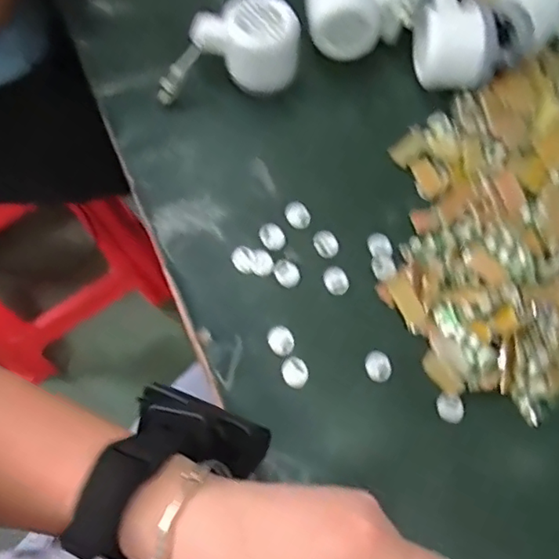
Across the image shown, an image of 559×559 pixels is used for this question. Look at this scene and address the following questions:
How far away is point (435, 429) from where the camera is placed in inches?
14.39

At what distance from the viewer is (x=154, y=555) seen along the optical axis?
22.7 cm

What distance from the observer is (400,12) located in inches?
18.69

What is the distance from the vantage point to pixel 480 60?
0.465 metres

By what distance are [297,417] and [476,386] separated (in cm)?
12.2

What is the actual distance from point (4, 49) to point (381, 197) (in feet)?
1.540

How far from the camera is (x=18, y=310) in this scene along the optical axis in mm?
1184

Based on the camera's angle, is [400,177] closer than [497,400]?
No

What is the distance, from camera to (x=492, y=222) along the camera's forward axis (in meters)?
0.426

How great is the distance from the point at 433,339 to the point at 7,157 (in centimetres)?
63.6

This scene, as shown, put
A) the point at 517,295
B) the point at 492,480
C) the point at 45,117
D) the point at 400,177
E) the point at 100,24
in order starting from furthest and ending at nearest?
the point at 45,117, the point at 100,24, the point at 400,177, the point at 517,295, the point at 492,480

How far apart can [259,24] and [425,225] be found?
20.7 centimetres

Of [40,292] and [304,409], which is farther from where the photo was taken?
[40,292]

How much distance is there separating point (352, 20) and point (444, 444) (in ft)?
1.161

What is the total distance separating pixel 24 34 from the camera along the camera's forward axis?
66.7cm

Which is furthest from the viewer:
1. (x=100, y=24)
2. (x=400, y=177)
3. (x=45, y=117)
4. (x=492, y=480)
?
(x=45, y=117)

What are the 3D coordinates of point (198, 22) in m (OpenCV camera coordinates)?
(-0.066, -0.214, 0.495)

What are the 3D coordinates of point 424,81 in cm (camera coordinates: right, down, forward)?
(12.5, -16.9, 49.2)

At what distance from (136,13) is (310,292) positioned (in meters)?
0.345

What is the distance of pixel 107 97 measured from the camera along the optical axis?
1.595 feet

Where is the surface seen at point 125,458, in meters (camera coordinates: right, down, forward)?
(-0.066, 0.077, 0.247)

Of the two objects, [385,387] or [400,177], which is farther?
[400,177]

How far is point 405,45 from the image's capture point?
526 millimetres
